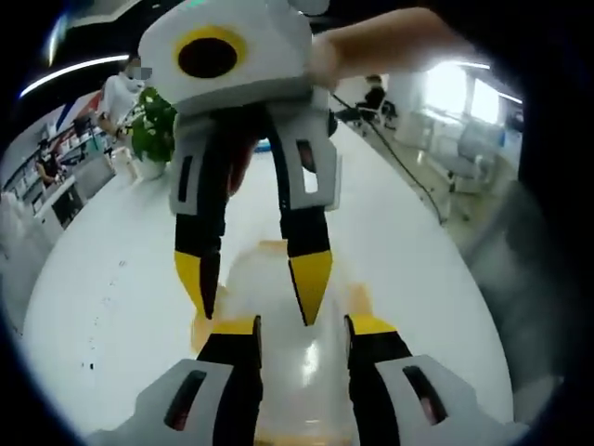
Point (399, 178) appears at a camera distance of 44.9 centimeters.
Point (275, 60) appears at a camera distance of 5.6 centimeters.
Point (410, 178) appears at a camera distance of 200.7 centimeters.
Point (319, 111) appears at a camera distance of 8.9 centimeters.
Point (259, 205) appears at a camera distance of 36.5 centimeters.
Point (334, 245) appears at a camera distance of 28.4 centimeters.
